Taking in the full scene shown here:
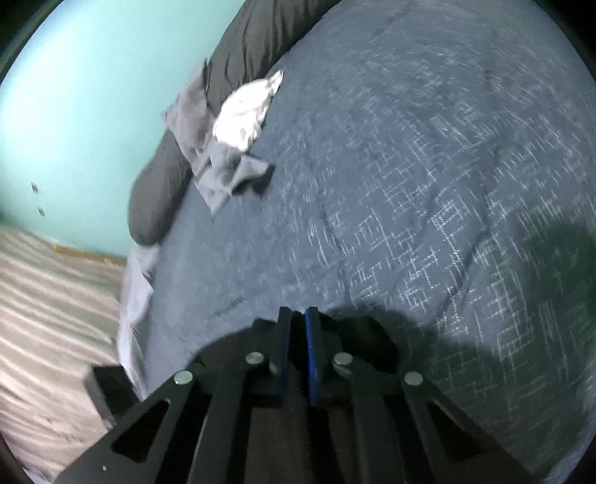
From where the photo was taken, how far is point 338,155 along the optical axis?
0.665 feet

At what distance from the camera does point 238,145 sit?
40.5 cm

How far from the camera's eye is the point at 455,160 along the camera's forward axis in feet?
0.363

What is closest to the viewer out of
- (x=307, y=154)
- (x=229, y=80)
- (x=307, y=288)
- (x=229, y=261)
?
(x=307, y=288)

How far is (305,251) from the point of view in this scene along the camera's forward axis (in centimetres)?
20.4

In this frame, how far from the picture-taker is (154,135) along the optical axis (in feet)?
2.746

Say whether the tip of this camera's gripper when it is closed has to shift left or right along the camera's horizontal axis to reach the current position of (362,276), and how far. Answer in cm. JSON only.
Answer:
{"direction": "right", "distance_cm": 4.3}

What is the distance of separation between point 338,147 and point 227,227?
0.762 ft

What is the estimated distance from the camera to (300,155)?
0.257 meters

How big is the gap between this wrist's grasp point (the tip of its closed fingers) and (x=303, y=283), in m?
0.068

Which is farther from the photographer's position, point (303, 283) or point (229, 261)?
point (229, 261)

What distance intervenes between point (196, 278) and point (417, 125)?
0.453 metres

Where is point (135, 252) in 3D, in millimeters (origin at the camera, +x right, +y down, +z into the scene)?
(-973, -19, 1130)

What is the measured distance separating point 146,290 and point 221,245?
3.168ft

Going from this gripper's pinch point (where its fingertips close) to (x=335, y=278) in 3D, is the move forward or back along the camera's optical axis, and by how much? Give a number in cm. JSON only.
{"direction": "forward", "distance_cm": 4.2}

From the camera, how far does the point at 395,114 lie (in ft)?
0.515

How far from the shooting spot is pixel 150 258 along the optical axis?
1092 mm

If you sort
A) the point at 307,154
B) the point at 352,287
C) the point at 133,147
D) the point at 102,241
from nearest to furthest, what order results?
1. the point at 352,287
2. the point at 307,154
3. the point at 133,147
4. the point at 102,241

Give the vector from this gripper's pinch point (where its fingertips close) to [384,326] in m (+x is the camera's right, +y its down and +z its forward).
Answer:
(0.053, 0.007, 0.001)

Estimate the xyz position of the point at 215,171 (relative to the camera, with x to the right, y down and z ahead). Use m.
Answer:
(-0.130, -0.135, 0.331)

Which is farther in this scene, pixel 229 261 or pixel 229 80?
pixel 229 80

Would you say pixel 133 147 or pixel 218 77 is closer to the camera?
pixel 218 77

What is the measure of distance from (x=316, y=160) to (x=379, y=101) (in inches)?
3.66

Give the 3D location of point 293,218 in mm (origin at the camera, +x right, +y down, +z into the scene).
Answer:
(-4, -38, 231)

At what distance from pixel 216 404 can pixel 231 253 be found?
29.1 cm

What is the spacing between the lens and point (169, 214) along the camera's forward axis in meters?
0.847

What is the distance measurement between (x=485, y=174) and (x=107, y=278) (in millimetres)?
2294
